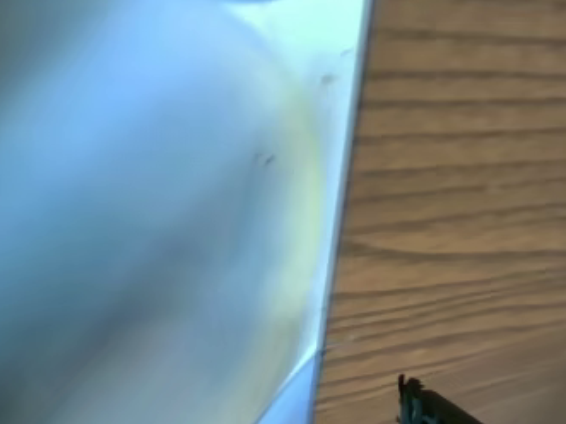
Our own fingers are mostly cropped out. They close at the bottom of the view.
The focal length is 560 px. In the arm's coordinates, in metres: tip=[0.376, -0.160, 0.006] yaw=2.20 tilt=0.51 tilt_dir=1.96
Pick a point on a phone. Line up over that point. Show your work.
Phone: at (48, 81)
Spot straight below the gripper: (189, 375)
Error right in the image ~ -0.015 m
Error up in the image ~ 0.057 m
Image right, in the arm's axes = (cos(yaw), sin(yaw)) = (cos(2.20), sin(2.20)) = (-0.589, 0.808)
Image up, in the arm's axes = (-sin(yaw), cos(yaw)) = (-0.808, -0.589)
Move = error right * image right + error up * image up = -0.015 * (-0.589, 0.808) + 0.057 * (-0.808, -0.589) = (-0.037, -0.046) m
Goal = tip + move = (0.376, -0.160) + (-0.037, -0.046) = (0.339, -0.206) m
Length of the move = sqrt((-0.037)**2 + (-0.046)**2) = 0.059 m
Already lined up (within 0.02 m)? 0.059 >= 0.02, so no
